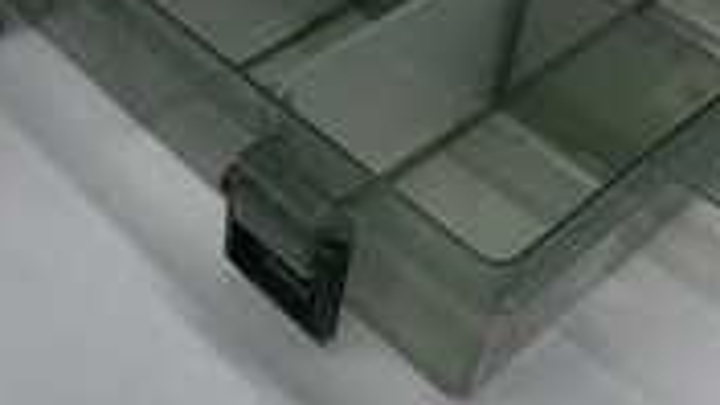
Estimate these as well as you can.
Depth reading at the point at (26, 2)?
21.0 cm

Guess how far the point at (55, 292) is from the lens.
16.8 cm

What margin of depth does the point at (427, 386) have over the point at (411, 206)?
2.9 cm

